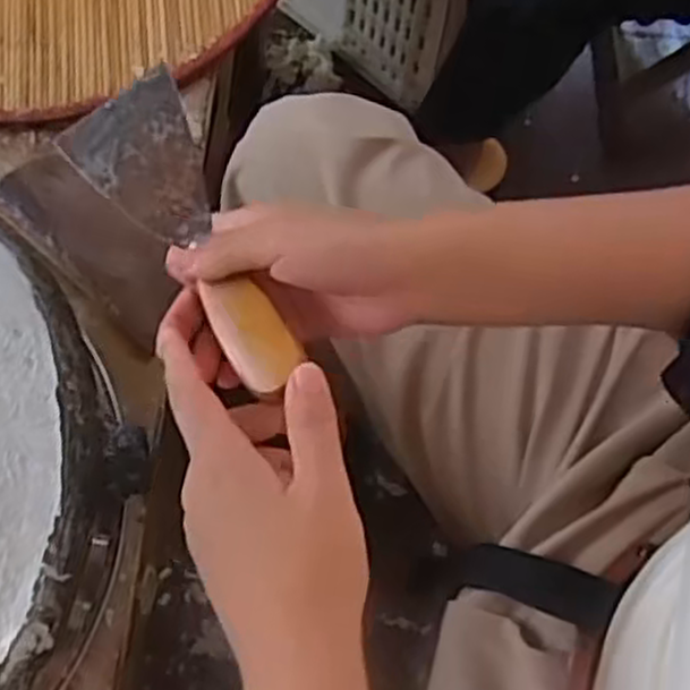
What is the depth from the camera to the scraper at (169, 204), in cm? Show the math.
Opposite edges: (106, 101), (298, 364)
Actual span parallel to the image plane ≈ 15.4 cm
Span in the image = √((298 − 106)² + (364 − 101)²) = 326 px
Focal length ≈ 900 px
Distance = focal length × actual span ÷ span in the image = 900 × 15.4 ÷ 326 = 42.5 cm
